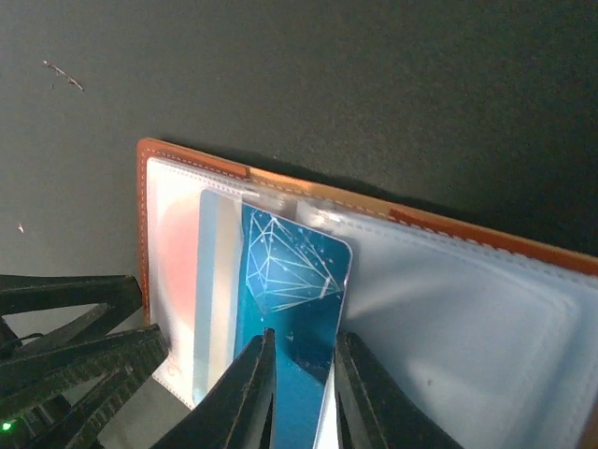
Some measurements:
lens-to-blue card at pixel (294, 318) distance (cm): 9.7
lens-to-card holder at pixel (448, 309) distance (cm): 7.5
lens-to-spot at pixel (291, 23) distance (cm): 9.5
lens-to-spot at pixel (485, 118) distance (cm): 7.3
lens-to-spot at pixel (480, 124) distance (cm): 7.3
lens-to-spot at pixel (163, 80) distance (cm): 13.0
the card holder at pixel (448, 309) to the blue card at pixel (294, 318) straight line (cm): 4.0
